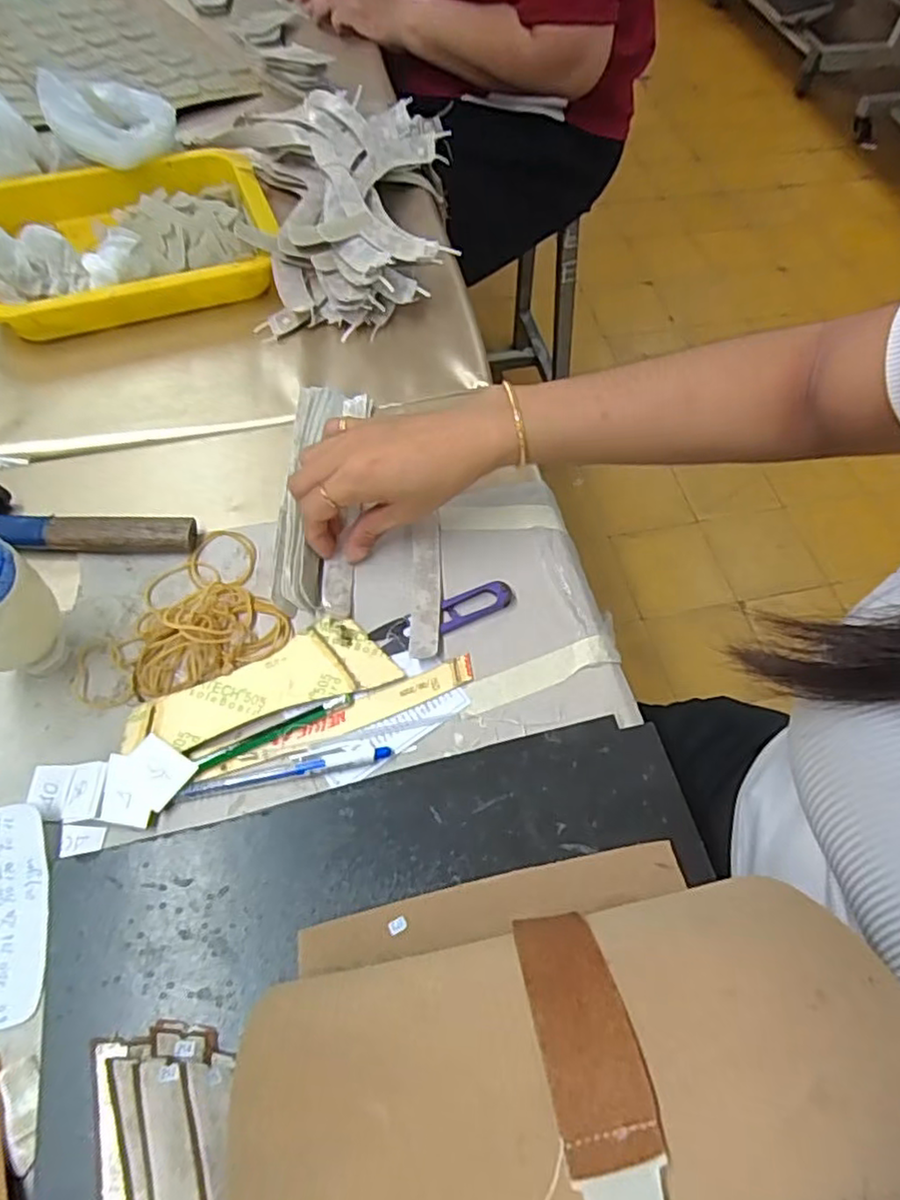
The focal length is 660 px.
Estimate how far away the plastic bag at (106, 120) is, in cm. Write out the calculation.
Edges: (39, 104), (177, 127)
True size: about 13.3 cm
Apparent size = sqrt((177 - 39)^2 + (127 - 104)^2) = 140 px
Depth = focal length * true size / apparent size = 660 * 13.3 / 140 = 62.7 cm
